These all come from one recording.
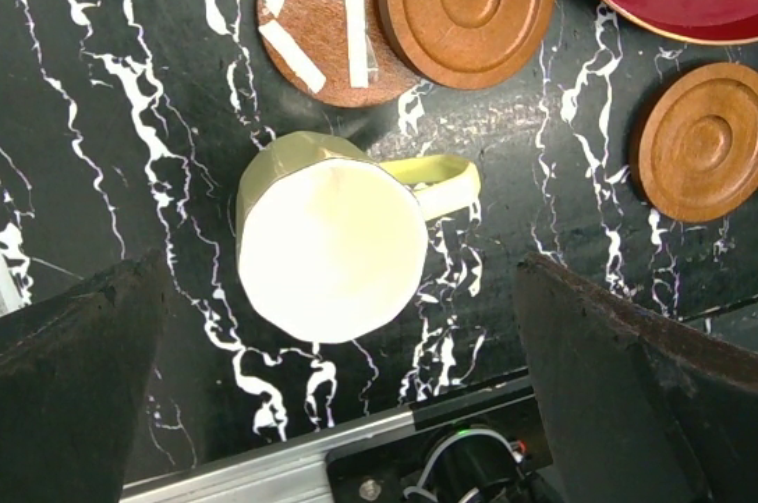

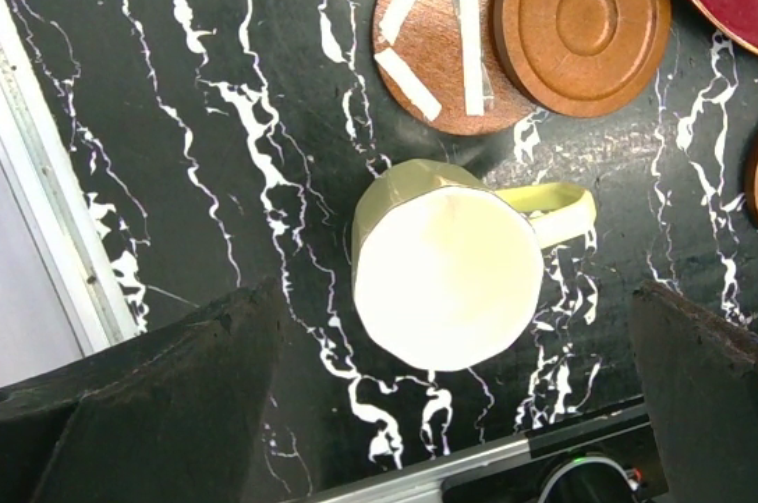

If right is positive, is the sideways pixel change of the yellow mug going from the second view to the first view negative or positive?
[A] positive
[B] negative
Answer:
B
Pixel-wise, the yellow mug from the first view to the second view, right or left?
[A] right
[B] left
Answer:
A
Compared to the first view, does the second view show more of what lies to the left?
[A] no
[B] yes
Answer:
B
